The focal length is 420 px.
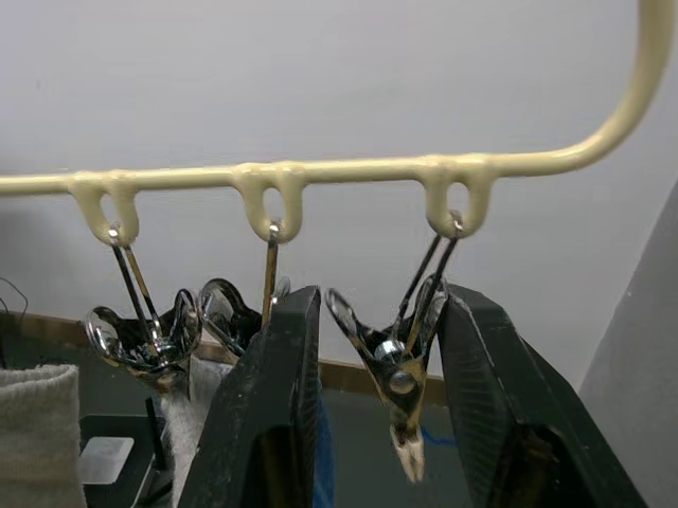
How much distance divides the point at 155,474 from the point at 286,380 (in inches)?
37.42

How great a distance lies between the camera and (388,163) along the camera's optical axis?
109 mm

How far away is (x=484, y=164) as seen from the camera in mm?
89

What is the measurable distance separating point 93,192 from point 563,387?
0.119 m

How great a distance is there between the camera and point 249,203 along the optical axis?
0.364 feet

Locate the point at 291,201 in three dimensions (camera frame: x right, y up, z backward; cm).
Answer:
(-1.3, 1.3, -11.2)

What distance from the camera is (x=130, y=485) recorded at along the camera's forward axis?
2.648ft

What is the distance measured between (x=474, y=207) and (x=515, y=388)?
44 mm

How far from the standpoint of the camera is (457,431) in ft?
0.274

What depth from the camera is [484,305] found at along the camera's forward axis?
8.5cm

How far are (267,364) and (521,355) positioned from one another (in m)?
0.044

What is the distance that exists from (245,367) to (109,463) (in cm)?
97.7

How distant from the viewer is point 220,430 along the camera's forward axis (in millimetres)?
63

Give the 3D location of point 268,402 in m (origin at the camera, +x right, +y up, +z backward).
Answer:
(-0.011, -0.024, -0.064)

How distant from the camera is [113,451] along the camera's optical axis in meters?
0.850

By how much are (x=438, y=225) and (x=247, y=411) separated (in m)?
0.057

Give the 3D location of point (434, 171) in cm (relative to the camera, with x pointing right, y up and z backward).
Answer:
(2.0, 1.7, -8.8)

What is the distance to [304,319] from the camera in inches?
3.19
